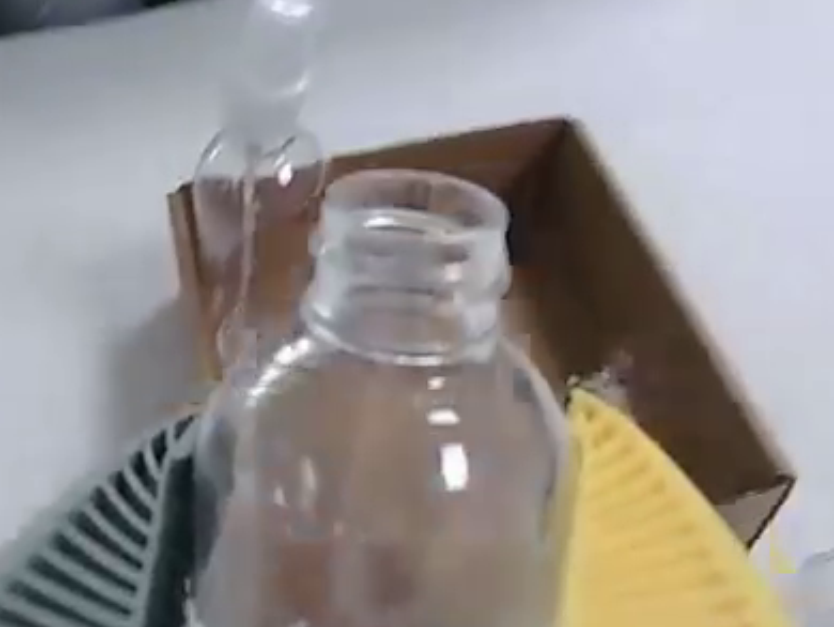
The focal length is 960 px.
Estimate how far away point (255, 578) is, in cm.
10.6
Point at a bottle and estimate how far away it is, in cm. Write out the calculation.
Location: (379, 467)
Edge pixels: (195, 453), (567, 468)
Apparent span = sqrt((567 - 195)^2 + (468 - 453)^2) = 372 px
True span ≈ 4.2 cm
Distance = focal length * true span / apparent span = 960 * 4.2 / 372 = 10.8 cm
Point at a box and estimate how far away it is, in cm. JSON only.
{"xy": [593, 304], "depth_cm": 35.1}
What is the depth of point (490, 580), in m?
0.101
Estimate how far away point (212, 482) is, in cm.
10.9
